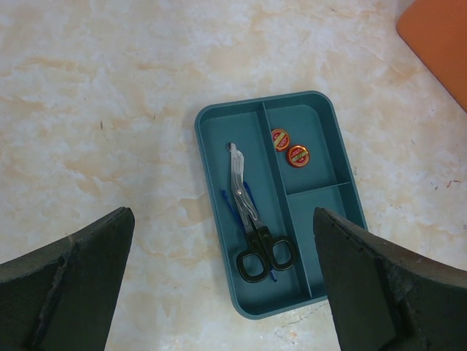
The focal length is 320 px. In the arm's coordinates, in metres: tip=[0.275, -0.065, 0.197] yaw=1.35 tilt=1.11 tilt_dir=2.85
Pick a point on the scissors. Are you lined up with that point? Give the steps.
Scissors: pixel (260, 240)
Where the gripper would land, going straight down: (196, 235)
Gap right in the picture ≈ 0.065 m
Gap up in the picture ≈ -0.005 m
Picture right, in the arm's axes = (cos(yaw), sin(yaw)) = (cos(1.35), sin(1.35)) = (0.219, 0.976)
Picture up, in the arm's axes = (-sin(yaw), cos(yaw)) = (-0.976, 0.219)
Move = gap right × picture right + gap up × picture up = 0.065 × (0.219, 0.976) + (-0.005) × (-0.976, 0.219) = (0.019, 0.062) m
Target = tip + move = (0.275, -0.065) + (0.019, 0.062) = (0.294, -0.003) m
Length of the move = √(0.019² + 0.062²) = 0.065 m
Lined up (within 0.02 m)? 0.065 ≥ 0.02, so no
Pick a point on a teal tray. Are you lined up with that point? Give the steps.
Teal tray: pixel (290, 190)
Where the gripper would land, going straight down: (196, 235)
Gap right in the picture ≈ 0.104 m
Gap up in the picture ≈ 0.050 m
Picture right, in the arm's axes = (cos(yaw), sin(yaw)) = (cos(1.35), sin(1.35)) = (0.219, 0.976)
Picture up, in the arm's axes = (-sin(yaw), cos(yaw)) = (-0.976, 0.219)
Move = gap right × picture right + gap up × picture up = 0.104 × (0.219, 0.976) + 0.050 × (-0.976, 0.219) = (-0.026, 0.112) m
Target = tip + move = (0.275, -0.065) + (-0.026, 0.112) = (0.249, 0.047) m
Length of the move = √((-0.026)² + 0.112²) = 0.115 m
Lined up (within 0.02 m)? 0.115 ≥ 0.02, so no
